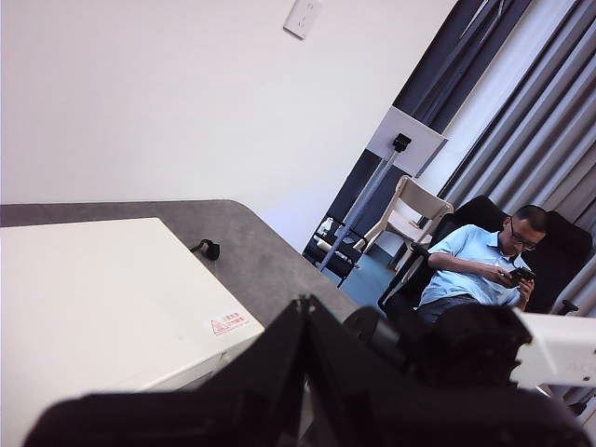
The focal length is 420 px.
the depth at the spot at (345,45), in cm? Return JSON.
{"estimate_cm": 112.2}
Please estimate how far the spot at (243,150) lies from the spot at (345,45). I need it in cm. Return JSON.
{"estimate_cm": 38.8}
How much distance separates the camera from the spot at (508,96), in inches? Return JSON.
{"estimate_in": 121.2}
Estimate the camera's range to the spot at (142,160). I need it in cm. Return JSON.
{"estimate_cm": 85.8}
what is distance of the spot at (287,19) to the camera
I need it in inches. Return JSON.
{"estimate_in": 35.4}
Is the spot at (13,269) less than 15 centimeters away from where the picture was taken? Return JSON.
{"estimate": false}
